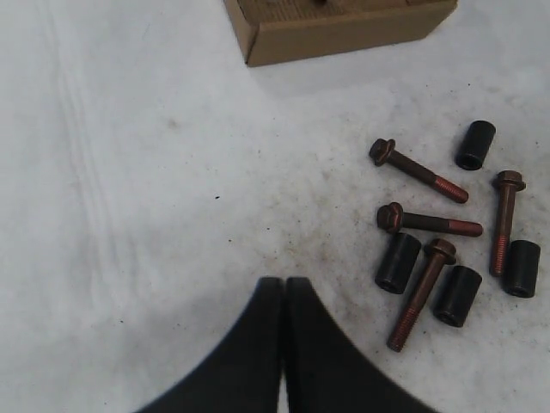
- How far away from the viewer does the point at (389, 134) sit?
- 0.300m.
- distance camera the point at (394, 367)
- 0.248m.
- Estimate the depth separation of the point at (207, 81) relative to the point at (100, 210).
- 0.042m.
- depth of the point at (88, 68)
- 0.262m.
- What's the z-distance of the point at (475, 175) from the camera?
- 0.306m.
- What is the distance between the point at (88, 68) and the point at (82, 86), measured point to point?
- 0.013m.
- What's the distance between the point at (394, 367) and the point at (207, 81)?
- 0.210m.
